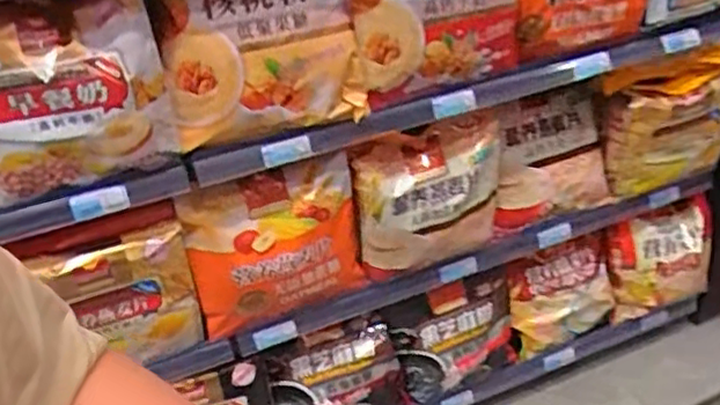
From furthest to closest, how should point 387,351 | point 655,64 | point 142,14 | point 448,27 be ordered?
point 387,351 → point 655,64 → point 448,27 → point 142,14

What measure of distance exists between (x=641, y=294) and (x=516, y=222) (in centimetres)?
42.7

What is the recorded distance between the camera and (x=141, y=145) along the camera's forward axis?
1089 mm

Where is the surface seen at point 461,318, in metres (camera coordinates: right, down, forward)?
(0.226, 0.260, 1.568)

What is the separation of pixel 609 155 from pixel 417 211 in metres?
0.464

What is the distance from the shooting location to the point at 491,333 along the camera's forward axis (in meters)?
1.626

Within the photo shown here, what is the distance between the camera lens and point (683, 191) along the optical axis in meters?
1.607

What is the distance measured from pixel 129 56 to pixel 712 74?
3.588 ft

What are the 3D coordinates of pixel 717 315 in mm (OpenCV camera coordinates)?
(985, 311, 1938)

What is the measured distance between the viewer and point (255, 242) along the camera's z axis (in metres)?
1.267

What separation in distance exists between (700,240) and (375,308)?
2.586ft

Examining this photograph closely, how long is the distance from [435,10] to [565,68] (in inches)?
10.74

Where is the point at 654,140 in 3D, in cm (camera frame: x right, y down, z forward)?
(61.6, -13.0, 146.8)

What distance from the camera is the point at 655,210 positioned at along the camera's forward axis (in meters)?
1.602

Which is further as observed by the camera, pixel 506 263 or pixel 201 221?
pixel 506 263

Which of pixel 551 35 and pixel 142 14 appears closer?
pixel 142 14

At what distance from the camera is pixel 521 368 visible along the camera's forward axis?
1.701 metres

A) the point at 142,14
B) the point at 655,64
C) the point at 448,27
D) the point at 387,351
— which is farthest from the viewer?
the point at 387,351

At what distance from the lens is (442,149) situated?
4.446 ft

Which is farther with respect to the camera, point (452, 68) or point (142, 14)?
point (452, 68)

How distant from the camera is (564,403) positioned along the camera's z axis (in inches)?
67.93

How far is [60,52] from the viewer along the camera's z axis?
0.993 meters

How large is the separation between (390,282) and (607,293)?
589 millimetres
